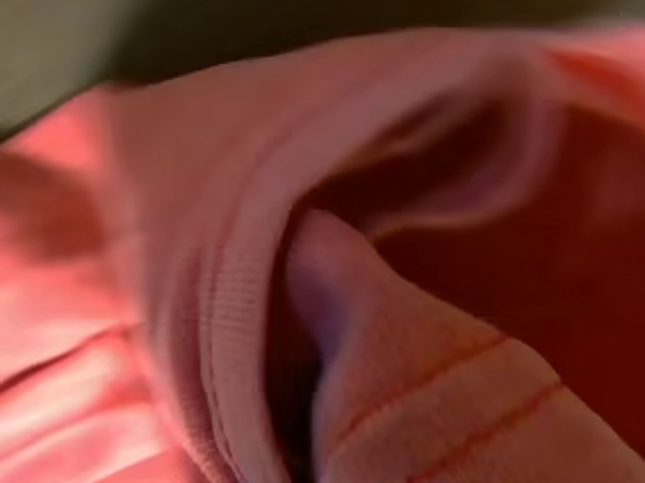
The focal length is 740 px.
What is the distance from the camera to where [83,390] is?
248 millimetres

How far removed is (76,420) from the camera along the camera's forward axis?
0.841 feet

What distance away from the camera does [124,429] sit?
256 mm

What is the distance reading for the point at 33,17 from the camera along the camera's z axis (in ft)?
0.67

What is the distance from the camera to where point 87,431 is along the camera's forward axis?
10.16 inches

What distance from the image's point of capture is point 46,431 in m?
0.26

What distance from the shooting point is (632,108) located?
0.585ft

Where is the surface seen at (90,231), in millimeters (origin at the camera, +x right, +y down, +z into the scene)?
(-69, -3, 221)

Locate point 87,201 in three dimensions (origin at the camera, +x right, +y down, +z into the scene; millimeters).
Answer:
(-70, -12, 220)

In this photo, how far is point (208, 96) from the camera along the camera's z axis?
187 mm

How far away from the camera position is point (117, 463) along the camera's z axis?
0.27m
